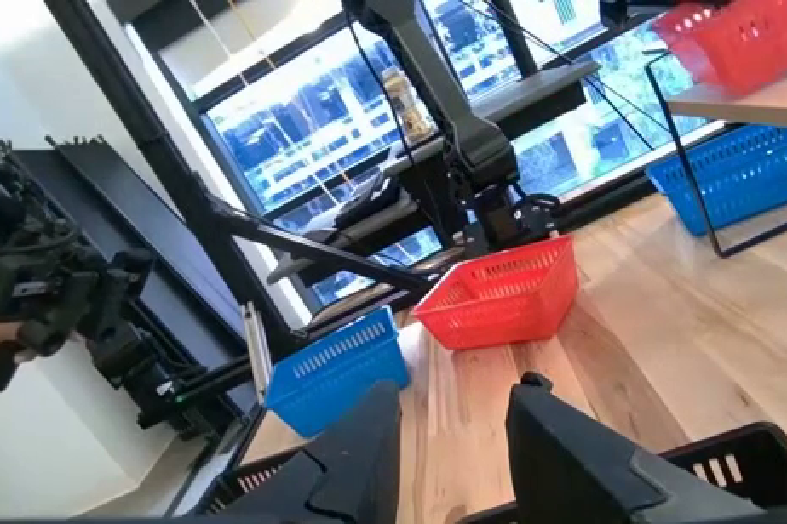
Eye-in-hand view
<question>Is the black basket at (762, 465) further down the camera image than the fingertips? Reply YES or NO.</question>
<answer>YES</answer>
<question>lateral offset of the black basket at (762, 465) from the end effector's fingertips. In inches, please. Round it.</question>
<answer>right: 6</answer>
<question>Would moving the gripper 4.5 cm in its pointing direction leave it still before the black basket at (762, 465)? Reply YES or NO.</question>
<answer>YES</answer>
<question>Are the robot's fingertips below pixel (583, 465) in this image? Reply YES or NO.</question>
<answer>NO</answer>
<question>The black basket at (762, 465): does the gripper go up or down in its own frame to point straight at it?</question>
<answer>down</answer>
